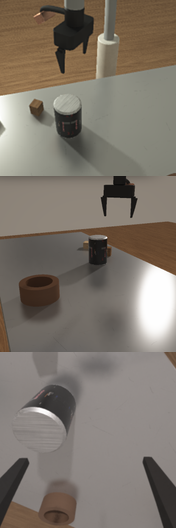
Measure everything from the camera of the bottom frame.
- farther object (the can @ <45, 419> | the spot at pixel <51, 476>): The spot at pixel <51, 476>
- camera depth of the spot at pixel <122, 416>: 30.1 cm
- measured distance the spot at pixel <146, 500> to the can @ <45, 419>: 42.4 cm
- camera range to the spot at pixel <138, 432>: 32.0 cm
